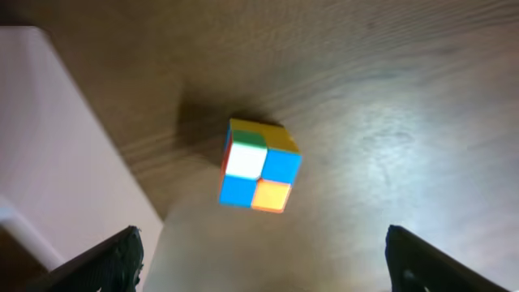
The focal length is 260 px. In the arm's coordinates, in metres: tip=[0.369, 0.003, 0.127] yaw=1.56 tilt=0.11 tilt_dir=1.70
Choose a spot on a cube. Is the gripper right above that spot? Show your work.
Cube: pixel (262, 157)
Spot straight below the gripper: (243, 142)
Error right in the picture ≈ 0.012 m
Error up in the picture ≈ -0.010 m
Picture right, in the arm's axes = (cos(yaw), sin(yaw)) = (cos(1.56), sin(1.56)) = (0.011, 1.000)
Picture up, in the arm's axes = (-sin(yaw), cos(yaw)) = (-1.000, 0.011)
Move = error right × picture right + error up × picture up = 0.012 × (0.011, 1.000) + (-0.010) × (-1.000, 0.011) = (0.010, 0.012) m
New position = tip + move = (0.369, 0.003) + (0.010, 0.012) = (0.379, 0.015) m
Length of the move = √(0.010² + 0.012²) = 0.016 m
Lined up (within 0.02 m)? 0.016 < 0.02, so yes
